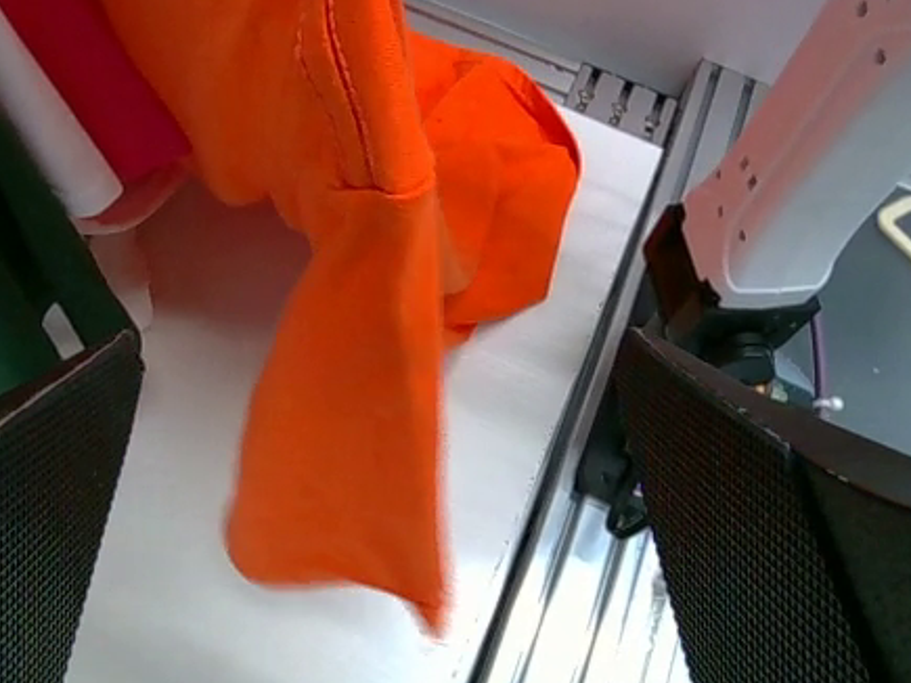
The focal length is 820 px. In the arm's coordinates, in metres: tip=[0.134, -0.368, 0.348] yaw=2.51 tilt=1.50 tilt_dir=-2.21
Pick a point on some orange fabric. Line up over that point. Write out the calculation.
Orange fabric: pixel (415, 244)
Where the gripper would land: (318, 661)
Error right in the image ≈ 0.008 m
Error up in the image ≈ 0.022 m
Image right, in the arm's axes = (cos(yaw), sin(yaw)) = (cos(2.51), sin(2.51)) = (-0.807, 0.590)
Image up, in the arm's axes = (-sin(yaw), cos(yaw)) = (-0.590, -0.807)
Move = error right · image right + error up · image up = 0.008 · (-0.807, 0.590) + 0.022 · (-0.590, -0.807) = (-0.019, -0.013) m
Goal = tip + move = (0.134, -0.368) + (-0.019, -0.013) = (0.115, -0.381) m
Distance to move = √((-0.019)² + (-0.013)²) = 0.023 m
Lined up to begin with (within 0.02 m)? 0.023 ≥ 0.02, so no
